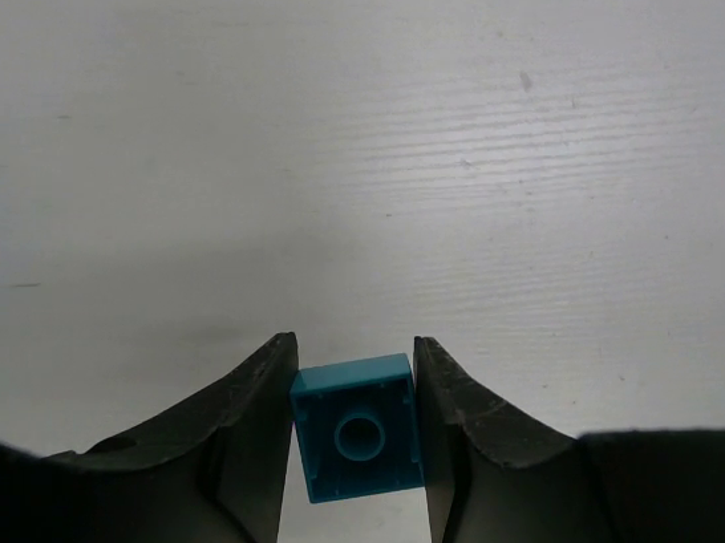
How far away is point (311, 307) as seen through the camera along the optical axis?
201 millimetres

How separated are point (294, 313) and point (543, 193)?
4.19 inches

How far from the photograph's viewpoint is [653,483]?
0.03m

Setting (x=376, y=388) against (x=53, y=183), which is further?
(x=53, y=183)

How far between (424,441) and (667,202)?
15.0 cm

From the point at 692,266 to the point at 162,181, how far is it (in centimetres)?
20.8

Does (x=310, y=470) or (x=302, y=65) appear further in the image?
(x=302, y=65)

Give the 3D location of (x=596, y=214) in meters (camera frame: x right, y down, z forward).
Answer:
(0.091, -0.022, 0.199)

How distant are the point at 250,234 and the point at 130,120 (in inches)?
2.36

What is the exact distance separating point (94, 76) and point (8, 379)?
0.12 metres

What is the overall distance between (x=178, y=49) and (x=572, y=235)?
0.16 meters

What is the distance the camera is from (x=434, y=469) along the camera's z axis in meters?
0.09

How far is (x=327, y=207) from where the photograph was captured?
198 mm

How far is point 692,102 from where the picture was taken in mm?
196

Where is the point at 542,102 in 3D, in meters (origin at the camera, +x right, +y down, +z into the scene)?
(0.068, -0.063, 0.195)

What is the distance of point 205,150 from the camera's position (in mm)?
196

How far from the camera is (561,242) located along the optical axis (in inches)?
7.87

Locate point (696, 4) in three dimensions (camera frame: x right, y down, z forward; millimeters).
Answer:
(125, -99, 193)

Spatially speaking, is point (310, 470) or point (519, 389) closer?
point (310, 470)

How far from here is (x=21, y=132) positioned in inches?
7.65

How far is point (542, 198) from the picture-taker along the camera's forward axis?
198mm
